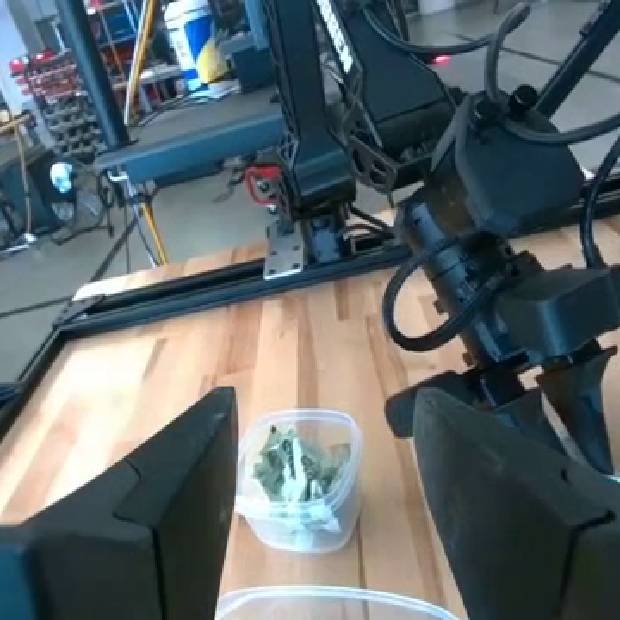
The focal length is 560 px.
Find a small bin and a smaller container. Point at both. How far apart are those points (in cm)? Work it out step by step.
Small bin: pixel (297, 526), depth ≈ 32.9 cm
Smaller container: pixel (319, 595), depth ≈ 33.3 cm
Difference in the image plane ≈ 4.5 cm
Depth difference = 33.3 − 32.9 = 0.4 cm
Straight-line distance = √(difference in the image plane² + depth difference²) = √(4.5² + 0.4²) = 4.5 cm
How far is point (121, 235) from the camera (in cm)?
373.0
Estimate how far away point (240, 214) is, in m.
3.225
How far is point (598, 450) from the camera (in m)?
0.338
